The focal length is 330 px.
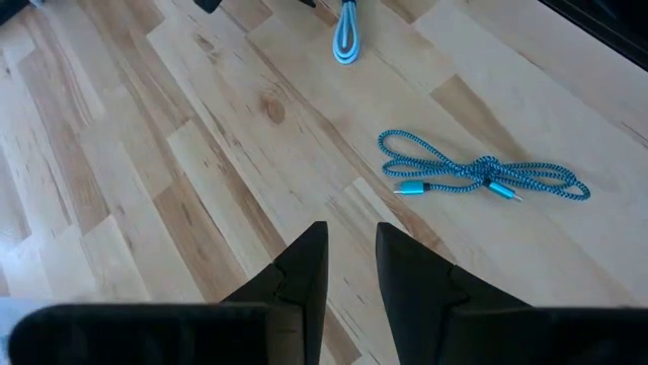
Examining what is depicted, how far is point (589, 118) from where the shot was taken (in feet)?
0.856

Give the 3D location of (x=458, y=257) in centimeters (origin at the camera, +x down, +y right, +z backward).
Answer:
(5.6, 10.3, -25.3)

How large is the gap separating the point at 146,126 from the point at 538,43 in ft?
1.304

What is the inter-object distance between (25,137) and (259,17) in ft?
1.053

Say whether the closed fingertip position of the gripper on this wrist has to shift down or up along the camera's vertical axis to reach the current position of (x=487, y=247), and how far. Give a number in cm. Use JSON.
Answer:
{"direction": "down", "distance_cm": 2.9}

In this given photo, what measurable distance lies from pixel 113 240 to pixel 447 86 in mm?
355

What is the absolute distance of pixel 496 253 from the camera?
9.78 inches

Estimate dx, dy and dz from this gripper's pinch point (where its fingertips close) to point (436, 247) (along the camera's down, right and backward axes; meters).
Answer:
(0.030, 0.078, -0.149)

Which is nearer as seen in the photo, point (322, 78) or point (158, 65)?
point (322, 78)

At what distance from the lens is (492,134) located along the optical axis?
27.4 cm

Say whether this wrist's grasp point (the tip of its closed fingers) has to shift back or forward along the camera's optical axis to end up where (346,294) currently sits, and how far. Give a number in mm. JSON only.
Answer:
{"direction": "forward", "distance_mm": 154}

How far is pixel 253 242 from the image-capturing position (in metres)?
0.293

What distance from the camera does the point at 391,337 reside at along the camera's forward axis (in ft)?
0.813

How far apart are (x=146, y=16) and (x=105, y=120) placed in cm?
14.4

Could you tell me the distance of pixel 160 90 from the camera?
1.209ft

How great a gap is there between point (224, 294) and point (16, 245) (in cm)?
25.6

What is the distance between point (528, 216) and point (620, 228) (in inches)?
2.37

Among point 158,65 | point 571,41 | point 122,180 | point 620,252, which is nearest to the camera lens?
point 620,252

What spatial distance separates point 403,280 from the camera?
79mm

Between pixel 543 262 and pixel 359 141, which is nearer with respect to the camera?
pixel 543 262

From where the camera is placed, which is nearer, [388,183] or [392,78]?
[388,183]

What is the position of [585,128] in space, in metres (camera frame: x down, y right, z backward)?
(-0.046, 0.208, -0.259)

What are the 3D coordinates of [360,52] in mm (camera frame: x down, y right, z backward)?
(-132, 35, -325)

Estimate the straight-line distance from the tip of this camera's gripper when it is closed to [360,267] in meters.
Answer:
0.166

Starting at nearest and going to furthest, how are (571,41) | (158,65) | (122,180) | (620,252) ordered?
1. (620,252)
2. (571,41)
3. (122,180)
4. (158,65)

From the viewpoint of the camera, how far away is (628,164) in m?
0.246

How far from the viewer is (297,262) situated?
7.5cm
